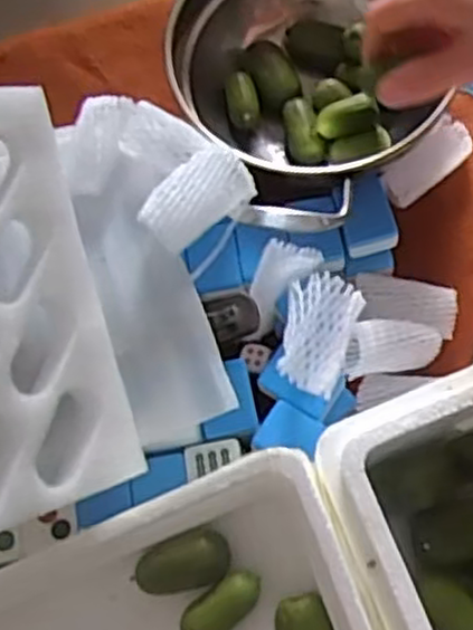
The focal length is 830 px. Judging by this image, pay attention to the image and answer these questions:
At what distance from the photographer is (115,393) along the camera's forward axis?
419 millimetres

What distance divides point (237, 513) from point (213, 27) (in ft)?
1.081

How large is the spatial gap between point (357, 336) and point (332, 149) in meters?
0.138

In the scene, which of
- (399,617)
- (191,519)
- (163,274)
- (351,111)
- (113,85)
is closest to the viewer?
(399,617)

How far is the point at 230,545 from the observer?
408 mm

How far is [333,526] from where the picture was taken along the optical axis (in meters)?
0.381

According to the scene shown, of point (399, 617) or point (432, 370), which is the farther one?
point (432, 370)

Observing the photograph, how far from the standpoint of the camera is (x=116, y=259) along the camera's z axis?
0.464 meters

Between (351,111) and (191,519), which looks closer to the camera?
(191,519)

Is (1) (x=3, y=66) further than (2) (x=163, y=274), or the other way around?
(1) (x=3, y=66)

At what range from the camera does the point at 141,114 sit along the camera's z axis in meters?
0.467

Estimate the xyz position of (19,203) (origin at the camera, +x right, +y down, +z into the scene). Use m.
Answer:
(-0.103, -0.053, 0.409)

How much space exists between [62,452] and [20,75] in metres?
0.308

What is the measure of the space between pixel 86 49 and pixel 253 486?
354 mm

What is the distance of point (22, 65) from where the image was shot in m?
0.599

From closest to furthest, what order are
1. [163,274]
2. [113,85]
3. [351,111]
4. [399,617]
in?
[399,617] → [163,274] → [351,111] → [113,85]

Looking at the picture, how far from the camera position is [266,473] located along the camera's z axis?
392 millimetres

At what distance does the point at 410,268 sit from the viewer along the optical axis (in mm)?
514

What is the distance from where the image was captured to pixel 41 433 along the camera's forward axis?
15.57 inches

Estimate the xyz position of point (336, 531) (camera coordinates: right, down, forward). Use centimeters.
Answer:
(4.6, 10.0, 38.0)

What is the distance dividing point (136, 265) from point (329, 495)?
16.8 centimetres

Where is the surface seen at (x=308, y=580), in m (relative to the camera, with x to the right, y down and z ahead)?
(0.035, 0.129, 0.397)

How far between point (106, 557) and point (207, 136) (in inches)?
9.17
